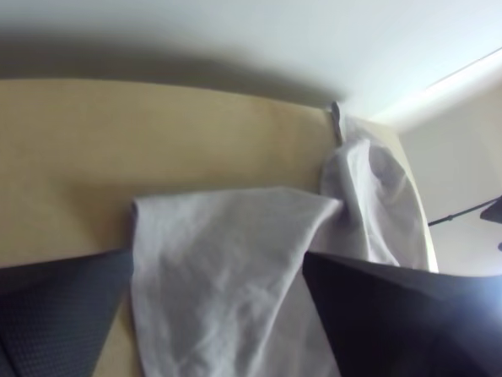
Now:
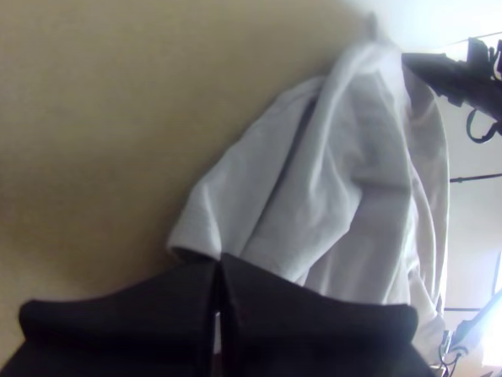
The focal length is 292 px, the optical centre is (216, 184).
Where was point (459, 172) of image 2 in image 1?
[447, 211]
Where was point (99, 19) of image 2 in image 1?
[59, 241]
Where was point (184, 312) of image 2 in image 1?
on the gripper
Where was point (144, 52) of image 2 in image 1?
hidden
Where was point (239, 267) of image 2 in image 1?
on the gripper
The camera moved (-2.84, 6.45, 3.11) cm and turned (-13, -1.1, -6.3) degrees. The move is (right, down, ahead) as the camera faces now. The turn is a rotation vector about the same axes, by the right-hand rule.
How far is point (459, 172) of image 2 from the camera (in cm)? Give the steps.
In image 1: (447, 211)
Lens distortion: too large to triangulate
Depth ≈ 106.5 cm
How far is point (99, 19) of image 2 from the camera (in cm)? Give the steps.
In image 1: (59, 241)
Lens distortion: too large to triangulate
Depth ≈ 10.9 cm
